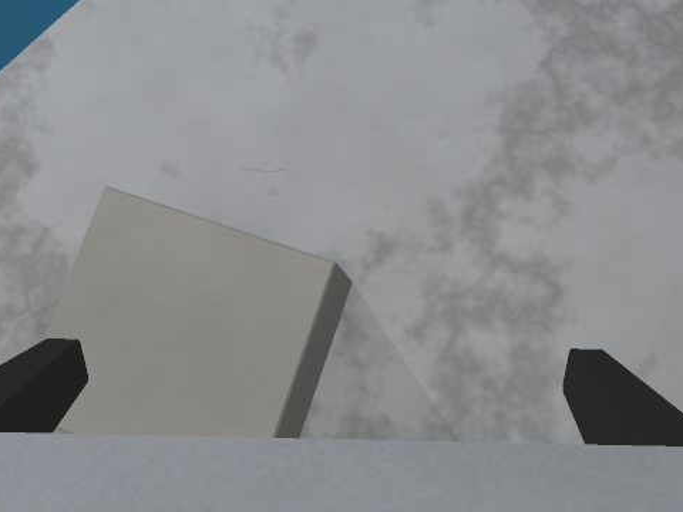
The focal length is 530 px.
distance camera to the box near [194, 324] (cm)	17
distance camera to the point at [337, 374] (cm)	24
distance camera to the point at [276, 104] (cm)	26
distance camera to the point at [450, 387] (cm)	24
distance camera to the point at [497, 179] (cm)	25
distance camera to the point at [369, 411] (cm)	24
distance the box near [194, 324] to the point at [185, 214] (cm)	4
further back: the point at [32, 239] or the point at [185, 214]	point at [32, 239]
